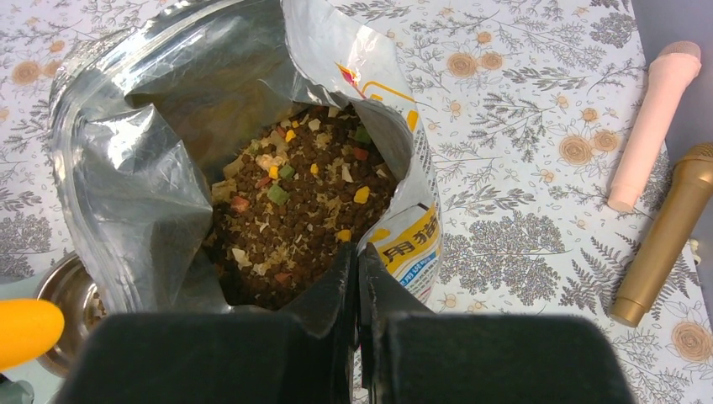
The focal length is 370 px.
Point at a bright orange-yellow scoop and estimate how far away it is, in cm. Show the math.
Pixel: (30, 317)
Opposite edges: (31, 300), (31, 358)
Apparent span = 358 - 300 = 58 px
True span ~ 5.1 cm
Depth = focal length * true span / apparent span = 370 * 5.1 / 58 = 32.5 cm
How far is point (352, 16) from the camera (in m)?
0.519
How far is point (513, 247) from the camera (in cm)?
41.8
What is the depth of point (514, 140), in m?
0.456
